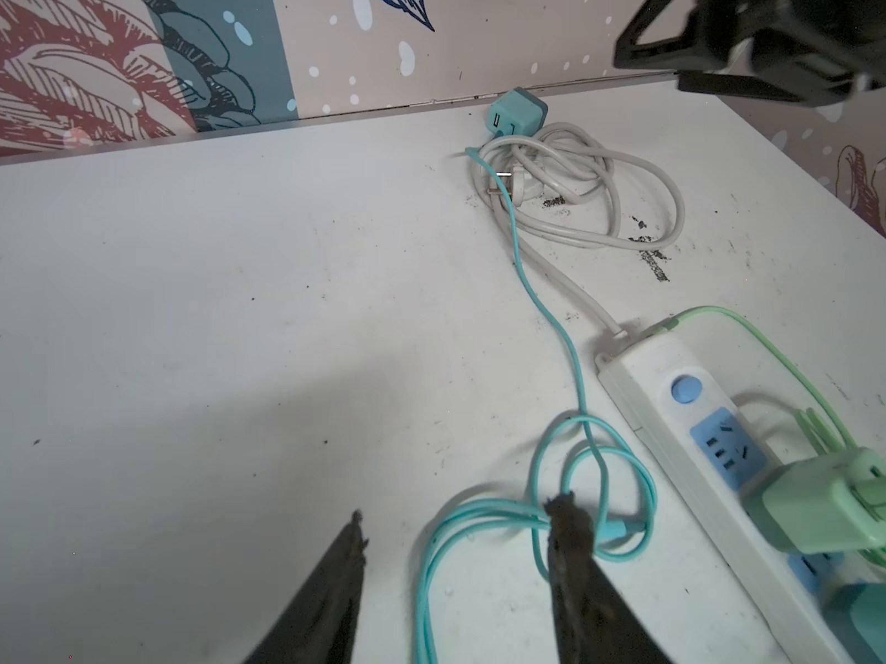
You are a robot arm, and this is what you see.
**Question:** Turn this picture through a half turn: is the white power strip at <648, 368> then on the right or left of it?
**Answer:** Left

**Question:** In a Cartesian frame with y pointing up over the image, would subtracting the y of the green adapter at <821, 505> from the y of the white power strip at <648, 368> give a negative or positive number?
**Answer:** Positive

**Question:** If the white power strip at <648, 368> drifted to the left in the image, would it gain clearance from the green adapter at <821, 505>?
**Answer:** Yes

**Question:** Suppose a toy car drives from the green adapter at <821, 505> straight to the photo's right side. Does it have to cross the middle of the photo?
**Answer:** No

